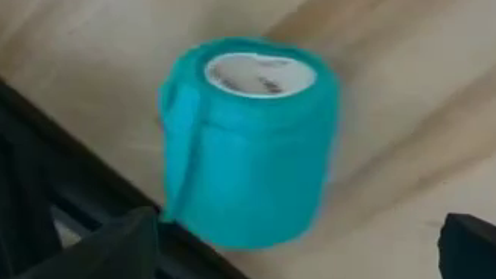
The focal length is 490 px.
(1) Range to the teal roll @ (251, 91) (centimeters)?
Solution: 14.6
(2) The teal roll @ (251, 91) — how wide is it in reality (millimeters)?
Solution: 50
